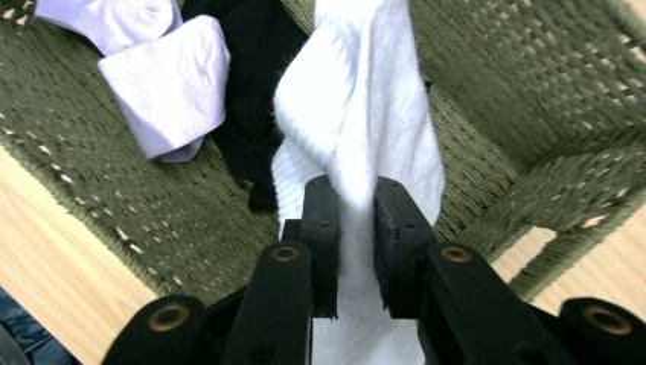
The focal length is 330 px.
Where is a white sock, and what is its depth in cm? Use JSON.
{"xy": [166, 73], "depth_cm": 24.1}
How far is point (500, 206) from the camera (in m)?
0.26
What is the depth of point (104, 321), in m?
0.29
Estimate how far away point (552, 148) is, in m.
0.26
